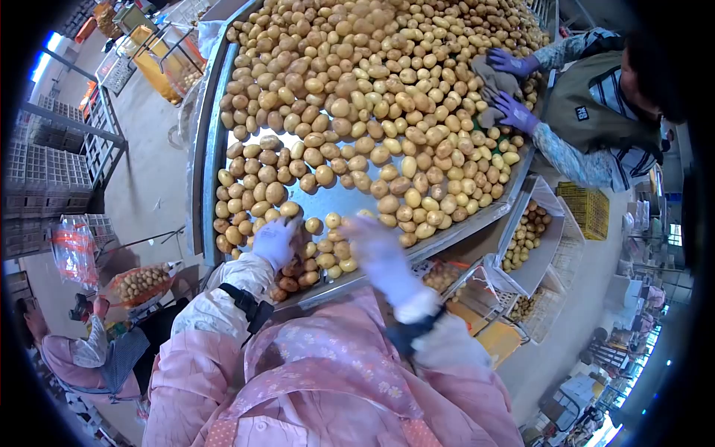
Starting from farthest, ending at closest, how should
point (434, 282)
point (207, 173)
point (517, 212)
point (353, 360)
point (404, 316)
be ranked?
point (434, 282), point (517, 212), point (207, 173), point (404, 316), point (353, 360)

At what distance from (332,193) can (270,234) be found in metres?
0.184

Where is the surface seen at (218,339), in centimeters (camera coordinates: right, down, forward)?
(-19.8, 17.9, 26.8)

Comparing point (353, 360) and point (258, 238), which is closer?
point (353, 360)

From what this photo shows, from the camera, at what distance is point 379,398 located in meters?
0.214

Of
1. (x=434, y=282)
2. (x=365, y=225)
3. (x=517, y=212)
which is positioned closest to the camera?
(x=365, y=225)

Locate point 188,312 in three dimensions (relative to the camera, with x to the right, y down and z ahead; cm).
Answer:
(-25.2, 14.4, 27.0)

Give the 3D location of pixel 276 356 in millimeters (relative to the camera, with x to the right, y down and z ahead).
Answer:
(-140, 258, 362)

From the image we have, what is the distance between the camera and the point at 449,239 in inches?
19.93

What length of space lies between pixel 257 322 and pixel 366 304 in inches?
13.51

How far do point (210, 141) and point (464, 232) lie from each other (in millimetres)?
679

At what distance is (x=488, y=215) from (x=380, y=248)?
0.308 metres

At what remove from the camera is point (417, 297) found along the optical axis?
1.212ft

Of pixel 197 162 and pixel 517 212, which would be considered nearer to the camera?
pixel 197 162

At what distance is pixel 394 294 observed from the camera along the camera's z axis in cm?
39.0

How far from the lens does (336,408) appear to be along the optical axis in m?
0.193

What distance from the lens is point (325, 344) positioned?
0.337 m

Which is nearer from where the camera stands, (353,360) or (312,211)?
(353,360)

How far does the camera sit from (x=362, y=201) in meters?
0.556

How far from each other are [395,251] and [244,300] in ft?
0.928

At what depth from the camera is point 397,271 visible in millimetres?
396

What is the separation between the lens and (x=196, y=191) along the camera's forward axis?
1.549ft

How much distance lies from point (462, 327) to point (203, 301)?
0.436m
